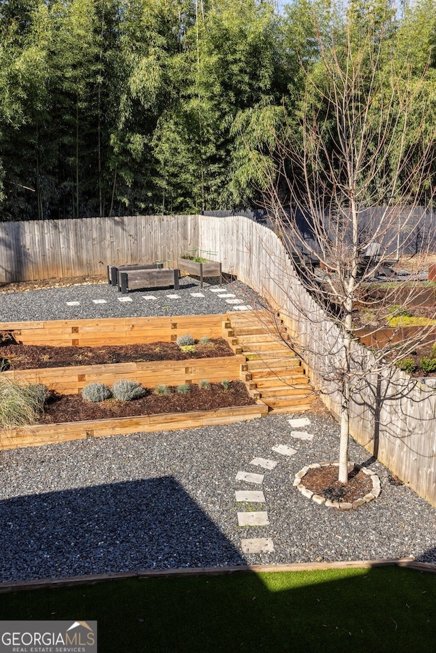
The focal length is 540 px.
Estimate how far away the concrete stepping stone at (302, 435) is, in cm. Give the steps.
Opposite edges: (290, 434), (313, 437)
True size ≈ 28.5 cm
Size in the image = sqrt((313 - 290)^2 + (437 - 434)^2) = 23 px
Depth = focal length * true size / size in the image = 540 * 28.5 / 23 = 669.1 cm
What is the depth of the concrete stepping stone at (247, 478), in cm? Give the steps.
Opposite edges: (236, 475), (263, 480)
True size ≈ 28.9 cm
Size in the image = sqrt((263 - 236)^2 + (480 - 475)^2) = 27 px
Depth = focal length * true size / size in the image = 540 * 28.9 / 27 = 578.0 cm
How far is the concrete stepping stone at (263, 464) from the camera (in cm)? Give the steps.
Opposite edges: (252, 460), (275, 466)
True size ≈ 27.0 cm
Size in the image = sqrt((275 - 252)^2 + (466 - 460)^2) = 24 px
Depth = focal length * true size / size in the image = 540 * 27.0 / 24 = 607.5 cm
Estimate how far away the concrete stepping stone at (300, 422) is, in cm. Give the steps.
Opposite edges: (289, 424), (310, 422)
True size ≈ 28.3 cm
Size in the image = sqrt((310 - 289)^2 + (424 - 422)^2) = 21 px
Depth = focal length * true size / size in the image = 540 * 28.3 / 21 = 727.7 cm
